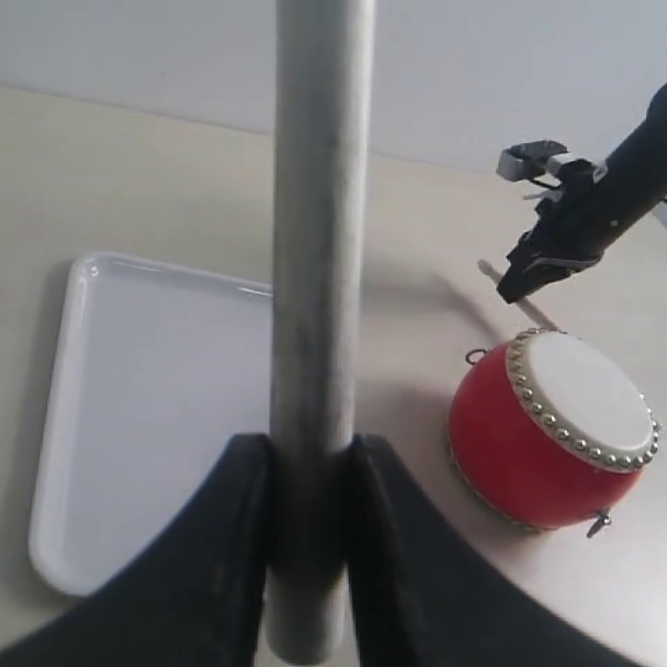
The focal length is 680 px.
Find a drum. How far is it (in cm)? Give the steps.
Location: (520, 446)
Edges: (490, 507), (598, 352)
Apparent size = √((598 − 490)² + (507 − 352)²) = 189 px
True size ≈ 14.5 cm
Distance = focal length × true size / apparent size = 680 × 14.5 / 189 = 52.2 cm
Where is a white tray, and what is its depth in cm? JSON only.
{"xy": [159, 402], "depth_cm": 46.7}
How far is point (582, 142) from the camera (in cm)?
92.6
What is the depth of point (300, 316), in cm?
9.9
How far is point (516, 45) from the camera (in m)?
0.77
